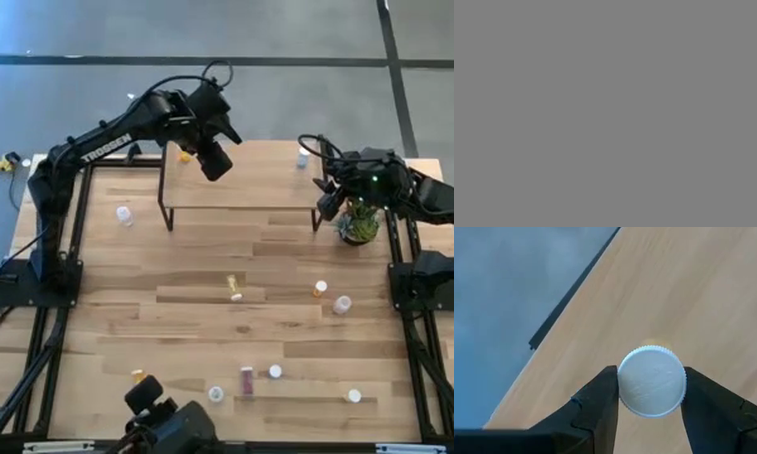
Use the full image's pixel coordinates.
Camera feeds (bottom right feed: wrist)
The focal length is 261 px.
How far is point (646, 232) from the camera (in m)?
0.20
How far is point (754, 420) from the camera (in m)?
0.06
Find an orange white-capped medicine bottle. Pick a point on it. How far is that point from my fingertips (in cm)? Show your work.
Where the fingertips would meet: pixel (653, 380), depth ≈ 11.0 cm
Orange white-capped medicine bottle: pixel (651, 380), depth ≈ 9.7 cm
Ahead = object depth - fingertip depth = 9.7 - 11.0 = -1.3 cm
Right of the fingertips ≈ -0.2 cm
Down from the fingertips ≈ -0.2 cm
Total distance = √(ahead² + right² + down²) = √((-1.3)² + (-0.2)² + (-0.2)²) = 1.3 cm
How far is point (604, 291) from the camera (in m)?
0.20
